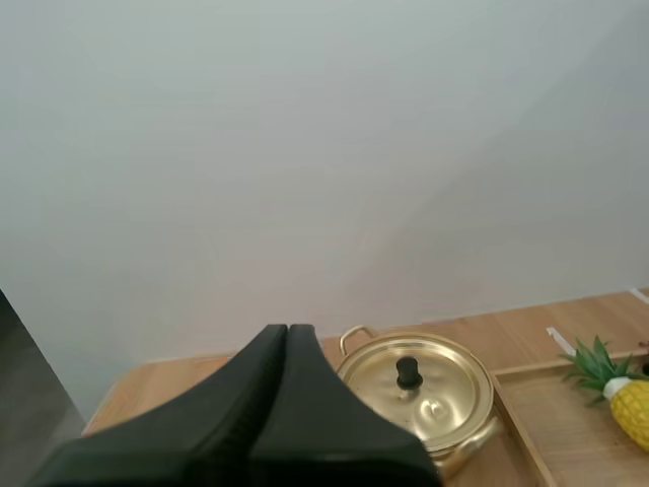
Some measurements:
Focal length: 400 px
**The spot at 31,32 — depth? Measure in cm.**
around 43.8 centimetres

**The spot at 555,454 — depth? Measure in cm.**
around 39.1 centimetres

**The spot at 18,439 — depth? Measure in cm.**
around 144.8 centimetres

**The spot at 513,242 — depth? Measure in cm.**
around 58.1 centimetres

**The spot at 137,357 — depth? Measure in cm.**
around 63.9 centimetres

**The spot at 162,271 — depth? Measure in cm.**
around 57.4 centimetres

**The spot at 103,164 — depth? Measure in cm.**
around 50.4 centimetres

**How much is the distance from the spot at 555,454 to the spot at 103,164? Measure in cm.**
around 61.5 centimetres

